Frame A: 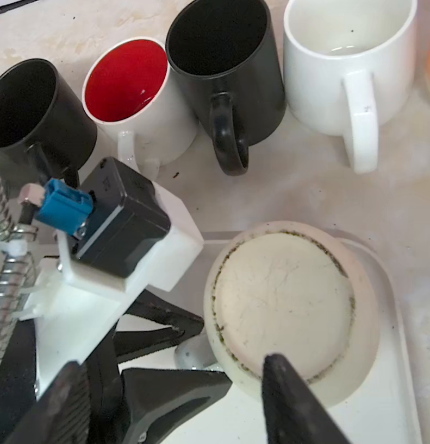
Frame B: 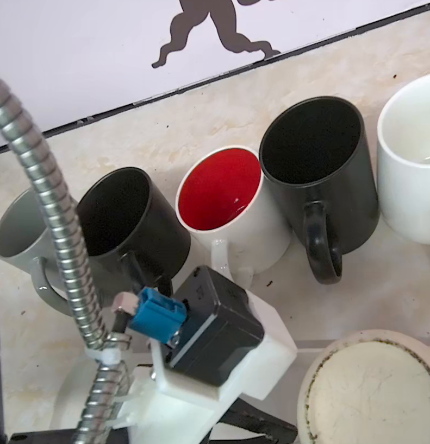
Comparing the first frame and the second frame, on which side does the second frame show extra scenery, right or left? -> left
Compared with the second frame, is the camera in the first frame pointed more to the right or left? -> right
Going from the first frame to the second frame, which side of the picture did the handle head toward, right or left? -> right
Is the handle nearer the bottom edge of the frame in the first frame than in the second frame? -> no
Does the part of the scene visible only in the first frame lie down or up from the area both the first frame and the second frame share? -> down
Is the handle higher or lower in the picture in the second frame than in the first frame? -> lower
